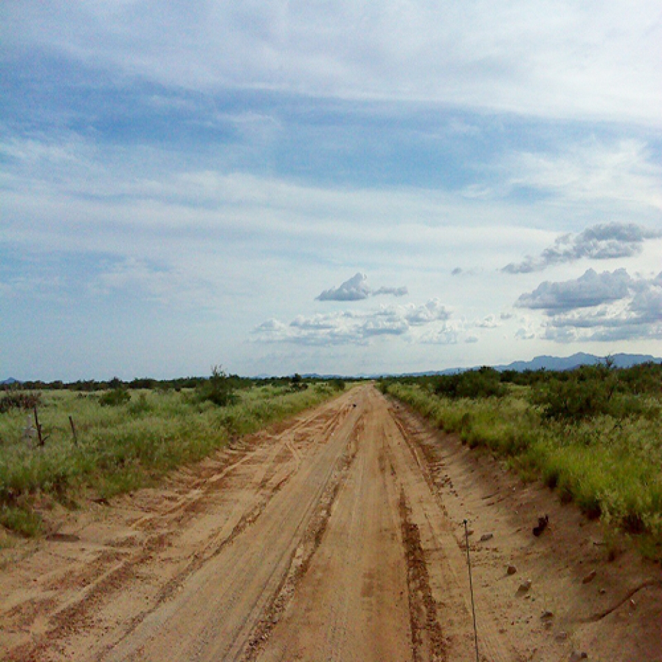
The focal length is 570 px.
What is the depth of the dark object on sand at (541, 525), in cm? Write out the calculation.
Edge pixels: (547, 514), (535, 536)
Actual span ≈ 37.5 cm
Apparent span = √((547 - 535)² + (536 - 514)²) = 25 px
Distance from the camera = focal length × actual span / apparent span = 570 × 37.5 / 25 = 855.0 cm
